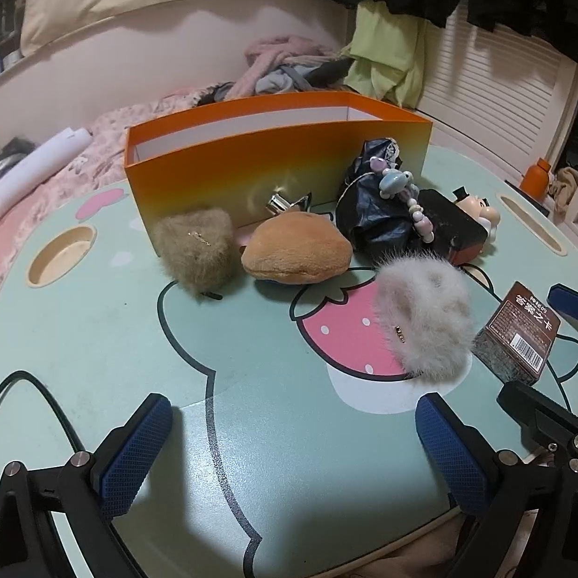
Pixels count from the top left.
What is the true 3D distance from the brown plush at 295,247 to the orange box at 225,154? Round it. Reply in plain English.
=> Around 7 cm, point to point.
Let's figure out how wide the brown plush at 295,247 is. Round it. Reply in plain English.
=> Somewhere near 5 cm.
What depth would a depth sensor at the camera report for the orange box at 225,154? Round it. Reply in plain English.
=> That's 14 cm.
